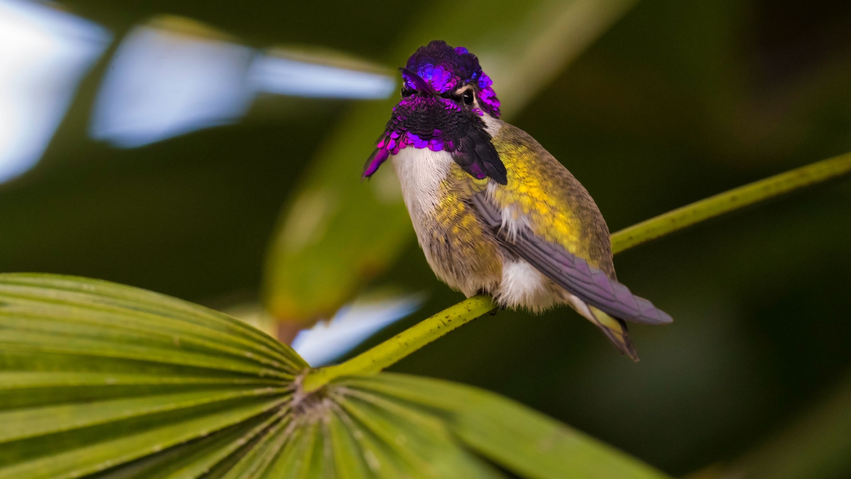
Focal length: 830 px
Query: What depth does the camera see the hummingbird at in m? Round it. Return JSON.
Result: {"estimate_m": 0.15}
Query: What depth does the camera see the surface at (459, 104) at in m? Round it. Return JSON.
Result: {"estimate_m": 0.15}
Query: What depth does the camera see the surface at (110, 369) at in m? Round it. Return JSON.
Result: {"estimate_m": 0.13}
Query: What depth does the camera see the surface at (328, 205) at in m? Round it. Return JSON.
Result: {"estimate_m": 0.19}
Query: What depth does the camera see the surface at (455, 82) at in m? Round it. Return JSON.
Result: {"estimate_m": 0.15}
